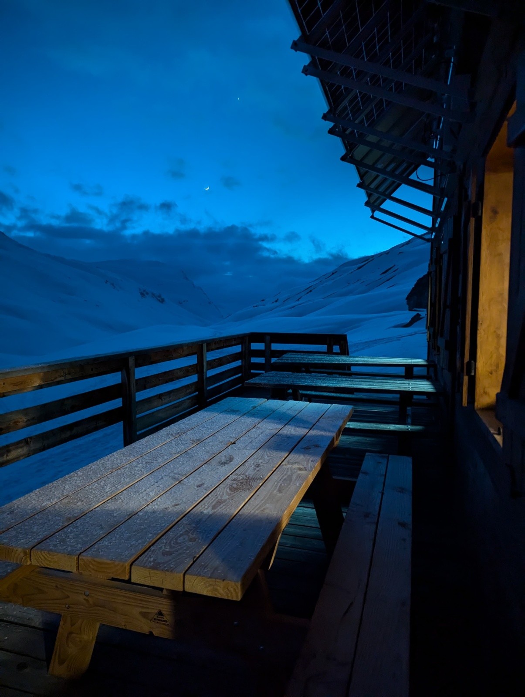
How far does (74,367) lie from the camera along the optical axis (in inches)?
136

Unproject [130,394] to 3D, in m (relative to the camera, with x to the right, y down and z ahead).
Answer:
(-1.34, 0.46, 4.23)

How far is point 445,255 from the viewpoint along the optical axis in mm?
4707

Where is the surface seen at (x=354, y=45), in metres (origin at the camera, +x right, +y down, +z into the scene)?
(0.85, -2.78, 3.84)

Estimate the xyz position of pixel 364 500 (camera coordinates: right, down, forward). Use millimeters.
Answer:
(541, 805, 2215)

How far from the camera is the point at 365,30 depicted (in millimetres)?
3760

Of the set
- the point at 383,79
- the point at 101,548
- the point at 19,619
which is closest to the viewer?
the point at 101,548

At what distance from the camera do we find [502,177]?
2.49 metres

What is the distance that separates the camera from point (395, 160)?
7.64 metres

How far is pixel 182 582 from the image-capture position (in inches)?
41.0

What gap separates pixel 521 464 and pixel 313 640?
0.96 meters

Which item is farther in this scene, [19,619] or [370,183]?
[370,183]

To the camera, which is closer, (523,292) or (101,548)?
(101,548)

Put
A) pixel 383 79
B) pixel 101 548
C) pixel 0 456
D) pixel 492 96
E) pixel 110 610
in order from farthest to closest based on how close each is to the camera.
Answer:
pixel 383 79, pixel 0 456, pixel 492 96, pixel 110 610, pixel 101 548

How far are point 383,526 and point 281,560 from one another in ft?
2.90

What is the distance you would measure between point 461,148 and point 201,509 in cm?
350

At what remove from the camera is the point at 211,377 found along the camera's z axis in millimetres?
6258

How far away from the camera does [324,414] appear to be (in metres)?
2.76

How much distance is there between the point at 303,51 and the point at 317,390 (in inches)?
132

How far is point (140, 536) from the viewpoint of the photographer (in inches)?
47.2

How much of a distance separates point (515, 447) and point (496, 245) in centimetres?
145

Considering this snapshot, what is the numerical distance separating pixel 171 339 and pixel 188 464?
30.5m

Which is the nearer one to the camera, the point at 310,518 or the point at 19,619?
the point at 19,619
